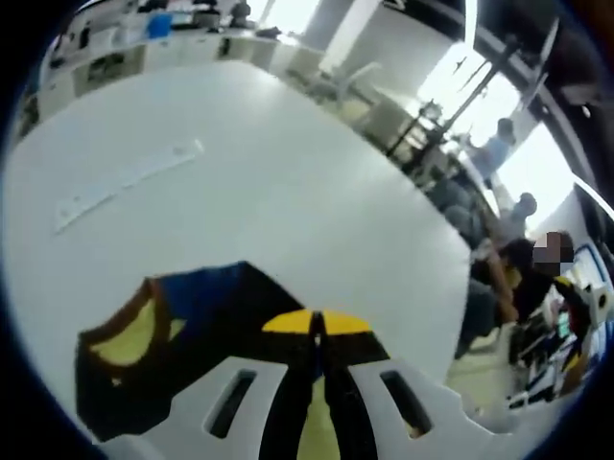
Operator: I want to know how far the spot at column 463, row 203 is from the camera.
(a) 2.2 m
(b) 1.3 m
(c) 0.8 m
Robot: b
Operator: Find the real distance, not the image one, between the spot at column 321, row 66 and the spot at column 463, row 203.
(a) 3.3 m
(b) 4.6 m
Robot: a
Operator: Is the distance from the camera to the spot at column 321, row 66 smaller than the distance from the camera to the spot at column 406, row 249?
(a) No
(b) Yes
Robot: a
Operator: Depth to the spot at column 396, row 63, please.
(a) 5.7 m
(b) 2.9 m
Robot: b
